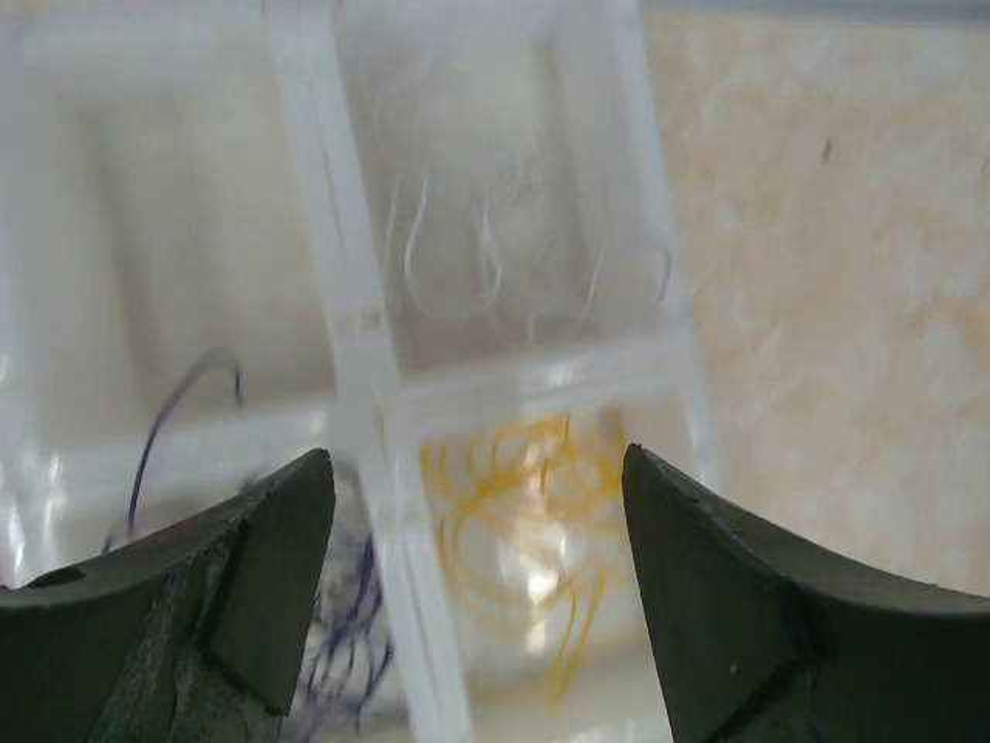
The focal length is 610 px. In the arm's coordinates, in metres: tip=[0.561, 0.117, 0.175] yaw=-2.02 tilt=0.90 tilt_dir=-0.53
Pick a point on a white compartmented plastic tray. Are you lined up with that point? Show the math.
White compartmented plastic tray: pixel (218, 181)
Spot straight below the gripper: (461, 437)
Error right in the picture ≈ -0.109 m
Error up in the picture ≈ 0.113 m
Picture right, in the arm's axes = (cos(yaw), sin(yaw)) = (cos(-2.02), sin(-2.02)) = (-0.434, -0.901)
Picture up, in the arm's axes = (-sin(yaw), cos(yaw)) = (0.901, -0.434)
Move = error right × picture right + error up × picture up = -0.109 × (-0.434, -0.901) + 0.113 × (0.901, -0.434) = (0.149, 0.049) m
Target = tip + move = (0.561, 0.117) + (0.149, 0.049) = (0.710, 0.166) m
Length of the move = √(0.149² + 0.049²) = 0.157 m
Lined up (within 0.02 m)? 0.157 ≥ 0.02, so no
